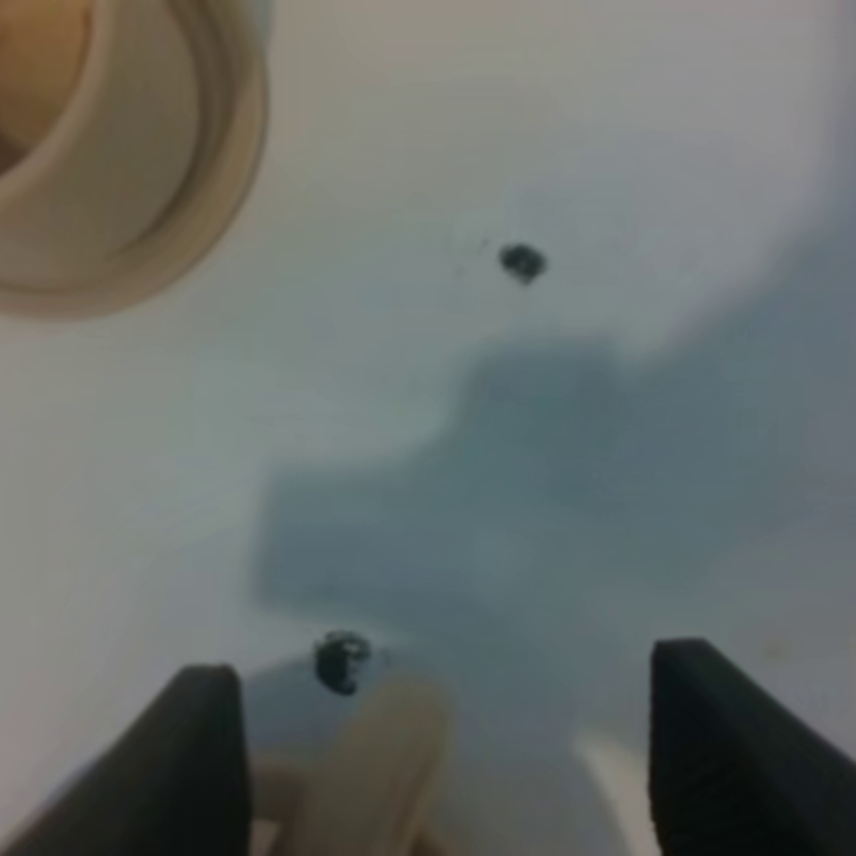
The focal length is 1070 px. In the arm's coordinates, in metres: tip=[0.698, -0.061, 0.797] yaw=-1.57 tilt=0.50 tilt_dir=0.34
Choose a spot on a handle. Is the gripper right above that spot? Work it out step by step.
Handle: pixel (382, 751)
Spot straight below the gripper: (477, 647)
Error right in the picture ~ -0.015 m
Error up in the picture ~ -0.017 m
Picture right, in the arm's axes = (cos(yaw), sin(yaw)) = (cos(-1.57), sin(-1.57)) = (0.001, -1.000)
Picture up, in the arm's axes = (-sin(yaw), cos(yaw)) = (1.000, 0.001)
Move = error right * picture right + error up * picture up = -0.015 * (0.001, -1.000) + (-0.017) * (1.000, 0.001) = (-0.017, 0.015) m
New position = tip + move = (0.698, -0.061) + (-0.017, 0.015) = (0.681, -0.046) m
Length of the move = sqrt((-0.017)**2 + 0.015**2) = 0.023 m
Lined up (within 0.02 m)? 0.023 >= 0.02, so no
